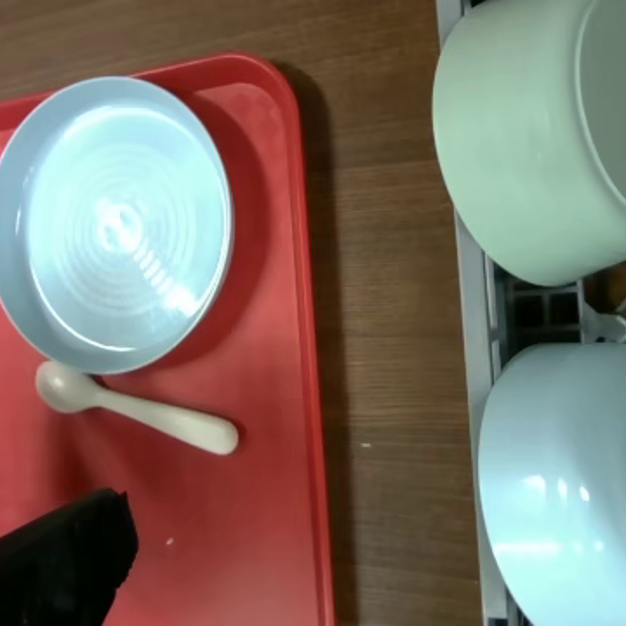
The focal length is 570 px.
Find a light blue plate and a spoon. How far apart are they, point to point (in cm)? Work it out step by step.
Light blue plate: pixel (110, 199), depth ~ 36.7 cm
Spoon: pixel (72, 392), depth ~ 36.7 cm
Gap in the image plane ~ 12.9 cm
Depth gap = 36.7 - 36.7 = 0.0 cm
Straight-line distance = sqrt(gap in the image plane**2 + depth gap**2) = sqrt(12.9**2 + 0.0**2) = 12.9 cm
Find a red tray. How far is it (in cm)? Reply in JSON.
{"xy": [230, 512], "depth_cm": 34.8}
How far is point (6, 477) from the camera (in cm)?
39.4
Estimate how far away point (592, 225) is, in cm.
18.8
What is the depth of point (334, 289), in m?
0.33
